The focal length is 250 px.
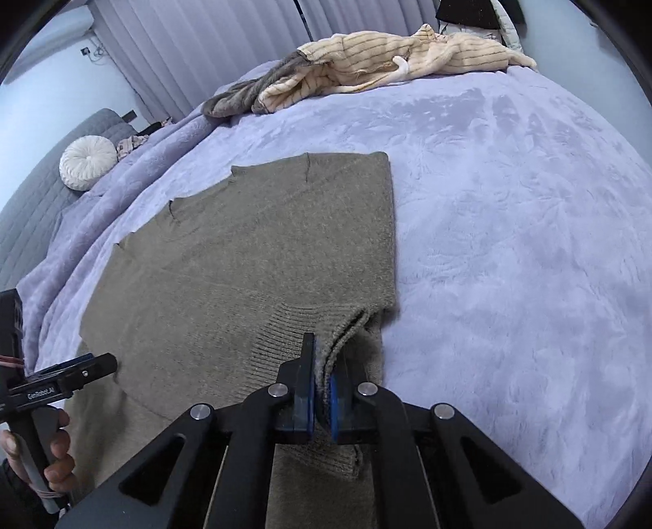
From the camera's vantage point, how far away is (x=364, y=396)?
7.7cm

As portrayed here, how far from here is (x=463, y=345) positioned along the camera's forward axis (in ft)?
0.369

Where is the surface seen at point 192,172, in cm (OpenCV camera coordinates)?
(-22.4, -18.8, 37.6)

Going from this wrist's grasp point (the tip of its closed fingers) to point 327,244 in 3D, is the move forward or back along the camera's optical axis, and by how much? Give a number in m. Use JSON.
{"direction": "forward", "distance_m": 0.038}

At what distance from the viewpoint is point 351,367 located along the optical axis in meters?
0.096

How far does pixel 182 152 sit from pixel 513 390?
740 mm

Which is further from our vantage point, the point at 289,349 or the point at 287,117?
the point at 287,117

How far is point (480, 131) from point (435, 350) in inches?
9.60

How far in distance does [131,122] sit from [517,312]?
2.427 metres

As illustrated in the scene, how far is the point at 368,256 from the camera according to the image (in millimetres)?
147

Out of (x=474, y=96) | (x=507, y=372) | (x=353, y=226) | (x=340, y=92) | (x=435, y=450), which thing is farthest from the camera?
(x=340, y=92)

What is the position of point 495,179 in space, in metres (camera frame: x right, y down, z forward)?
(0.149, -0.085, 0.162)

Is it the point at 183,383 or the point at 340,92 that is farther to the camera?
the point at 340,92

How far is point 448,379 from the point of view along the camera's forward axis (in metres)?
0.106

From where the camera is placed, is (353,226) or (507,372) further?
(353,226)

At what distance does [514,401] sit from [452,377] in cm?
3.8

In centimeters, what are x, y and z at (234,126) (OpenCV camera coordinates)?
(-19.6, -35.5, 48.5)

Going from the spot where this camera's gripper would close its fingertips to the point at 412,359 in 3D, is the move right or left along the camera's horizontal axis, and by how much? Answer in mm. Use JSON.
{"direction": "right", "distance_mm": 47}

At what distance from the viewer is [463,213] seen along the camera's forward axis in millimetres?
158

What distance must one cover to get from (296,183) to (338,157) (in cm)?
5.0

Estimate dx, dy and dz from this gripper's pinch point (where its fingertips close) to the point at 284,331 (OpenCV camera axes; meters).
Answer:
(-0.020, -0.008, 0.003)

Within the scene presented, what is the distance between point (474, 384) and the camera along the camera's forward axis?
98mm

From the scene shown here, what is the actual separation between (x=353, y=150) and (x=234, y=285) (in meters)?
0.185

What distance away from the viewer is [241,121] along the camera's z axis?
0.474 m

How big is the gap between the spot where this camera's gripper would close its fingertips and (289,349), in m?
0.017

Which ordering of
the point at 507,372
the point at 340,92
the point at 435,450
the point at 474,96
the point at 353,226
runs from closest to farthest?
1. the point at 435,450
2. the point at 507,372
3. the point at 353,226
4. the point at 474,96
5. the point at 340,92

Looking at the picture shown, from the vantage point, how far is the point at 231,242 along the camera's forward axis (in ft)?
0.696
